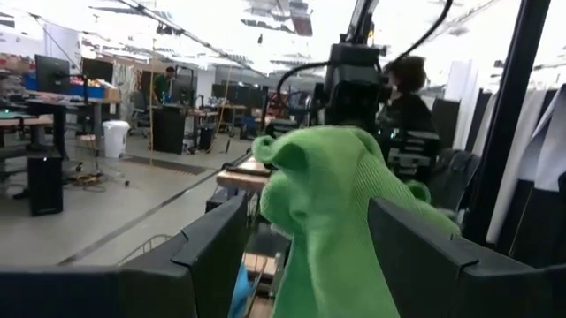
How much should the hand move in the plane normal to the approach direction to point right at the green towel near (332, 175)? right 2.4 cm / down 2.5 cm
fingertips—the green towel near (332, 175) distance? 10.1 cm
